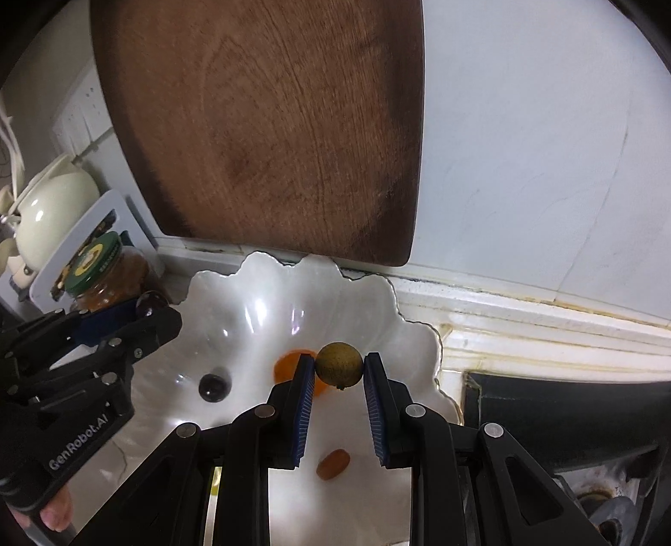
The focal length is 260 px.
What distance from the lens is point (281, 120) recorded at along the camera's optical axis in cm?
12.9

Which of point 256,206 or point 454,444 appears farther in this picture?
point 256,206

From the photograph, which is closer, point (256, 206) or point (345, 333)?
point (256, 206)

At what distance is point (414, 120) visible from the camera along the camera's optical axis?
0.108 m

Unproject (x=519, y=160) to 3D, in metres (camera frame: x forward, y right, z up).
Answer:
(0.126, 0.115, 0.074)

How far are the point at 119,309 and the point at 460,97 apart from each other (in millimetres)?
233

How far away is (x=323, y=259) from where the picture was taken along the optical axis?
23.4cm

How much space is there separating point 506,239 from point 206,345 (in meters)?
0.285

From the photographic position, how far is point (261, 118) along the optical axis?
13.1 cm

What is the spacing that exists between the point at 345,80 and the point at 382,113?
0.025 m

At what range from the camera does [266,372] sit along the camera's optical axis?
22.7 cm

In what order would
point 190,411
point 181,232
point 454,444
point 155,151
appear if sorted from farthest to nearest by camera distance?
point 181,232, point 190,411, point 155,151, point 454,444

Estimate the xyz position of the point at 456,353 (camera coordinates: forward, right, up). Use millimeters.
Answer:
(225, 116, -76)

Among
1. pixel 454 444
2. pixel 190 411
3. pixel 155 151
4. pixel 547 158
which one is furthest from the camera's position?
pixel 190 411

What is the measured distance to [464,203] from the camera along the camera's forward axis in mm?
166

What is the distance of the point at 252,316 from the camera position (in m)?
0.248

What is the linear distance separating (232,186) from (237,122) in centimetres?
5.3

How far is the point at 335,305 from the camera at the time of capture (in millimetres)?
236

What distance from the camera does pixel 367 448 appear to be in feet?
0.552

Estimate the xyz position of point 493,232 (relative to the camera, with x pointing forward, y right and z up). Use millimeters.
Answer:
(173, 119, 32)

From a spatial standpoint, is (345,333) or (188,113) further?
(345,333)

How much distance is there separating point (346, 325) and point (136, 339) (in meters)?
0.173

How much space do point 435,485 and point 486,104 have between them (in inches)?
6.85
